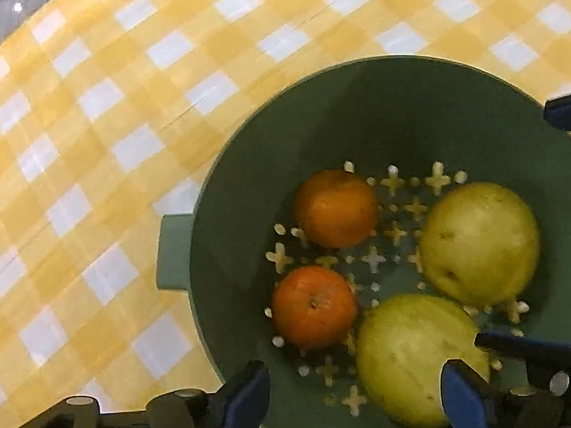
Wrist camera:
The orange at pixel x=336, y=206 is roughly 1.8 in across.
Relative to the camera, the orange at pixel x=336, y=206 sits at a depth of 10.1 in.
